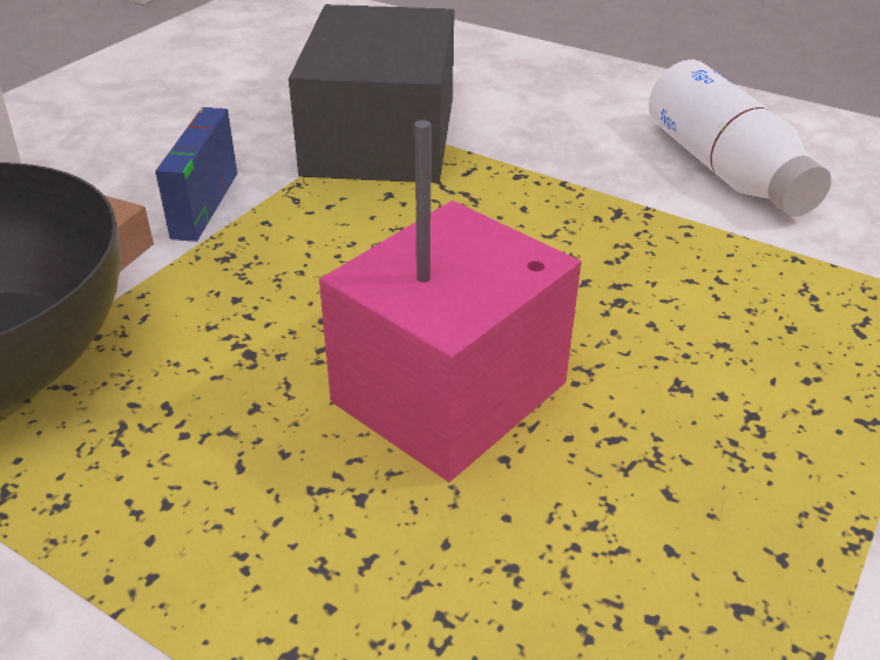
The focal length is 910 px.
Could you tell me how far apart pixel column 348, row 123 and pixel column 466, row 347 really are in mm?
236
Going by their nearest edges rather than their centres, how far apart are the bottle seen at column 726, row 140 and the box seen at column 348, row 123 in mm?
125
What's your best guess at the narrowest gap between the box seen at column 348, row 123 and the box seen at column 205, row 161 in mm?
37
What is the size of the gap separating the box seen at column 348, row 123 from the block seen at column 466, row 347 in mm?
125
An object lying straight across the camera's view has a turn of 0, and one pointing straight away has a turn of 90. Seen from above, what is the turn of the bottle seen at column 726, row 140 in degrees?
70
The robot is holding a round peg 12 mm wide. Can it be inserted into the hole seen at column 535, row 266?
Nope
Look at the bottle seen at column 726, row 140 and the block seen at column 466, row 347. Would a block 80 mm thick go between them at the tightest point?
Yep
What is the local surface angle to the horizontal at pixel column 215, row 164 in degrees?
90
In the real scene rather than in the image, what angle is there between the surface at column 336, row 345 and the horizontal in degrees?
90
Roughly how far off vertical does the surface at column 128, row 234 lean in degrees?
0
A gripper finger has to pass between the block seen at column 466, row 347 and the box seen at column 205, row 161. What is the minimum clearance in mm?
142
